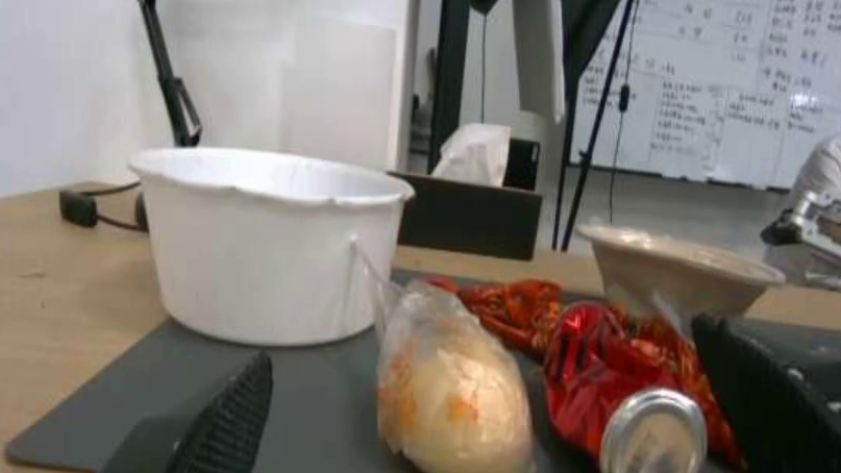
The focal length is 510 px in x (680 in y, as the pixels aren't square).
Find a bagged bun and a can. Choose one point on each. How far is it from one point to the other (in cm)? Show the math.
Bagged bun: at (452, 395), depth ≈ 24.3 cm
Can: at (653, 442), depth ≈ 24.2 cm
Gap in the image plane ≈ 9.8 cm
Depth gap = 24.3 - 24.2 = 0.1 cm
Total distance = √(gap in the image plane² + depth gap²) = √(9.8² + 0.1²) = 9.8 cm
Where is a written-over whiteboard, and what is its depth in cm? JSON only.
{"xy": [750, 41], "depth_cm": 242.0}
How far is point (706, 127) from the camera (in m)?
2.516
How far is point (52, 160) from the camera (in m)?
0.775
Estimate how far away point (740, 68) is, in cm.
245.0
